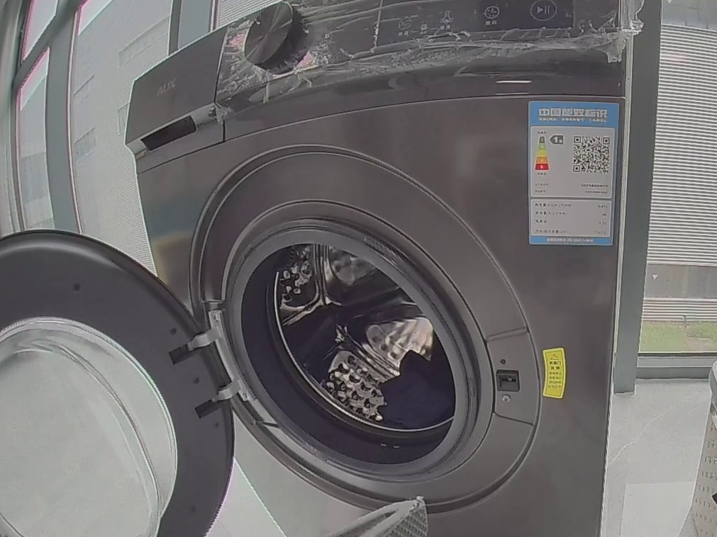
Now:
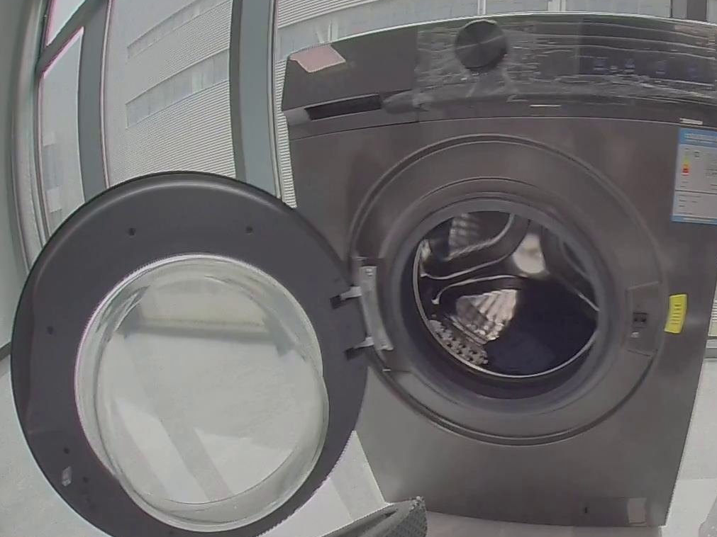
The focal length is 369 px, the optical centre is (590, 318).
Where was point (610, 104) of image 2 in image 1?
[423, 82]
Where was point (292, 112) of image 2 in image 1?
[136, 143]
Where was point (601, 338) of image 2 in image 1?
[463, 400]
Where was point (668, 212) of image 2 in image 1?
[525, 233]
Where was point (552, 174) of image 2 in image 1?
[367, 190]
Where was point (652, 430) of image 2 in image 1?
[553, 506]
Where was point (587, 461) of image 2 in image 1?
[483, 533]
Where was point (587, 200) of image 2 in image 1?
[413, 222]
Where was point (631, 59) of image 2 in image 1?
[449, 13]
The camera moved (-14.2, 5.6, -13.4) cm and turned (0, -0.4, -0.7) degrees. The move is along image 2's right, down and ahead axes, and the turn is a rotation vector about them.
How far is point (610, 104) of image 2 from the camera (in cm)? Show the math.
In image 1: (423, 82)
Lens distortion: too large to triangulate
Estimated depth ≈ 36.5 cm
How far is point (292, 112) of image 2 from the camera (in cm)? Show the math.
In image 1: (136, 143)
Lens distortion: too large to triangulate
Estimated depth ≈ 35.4 cm
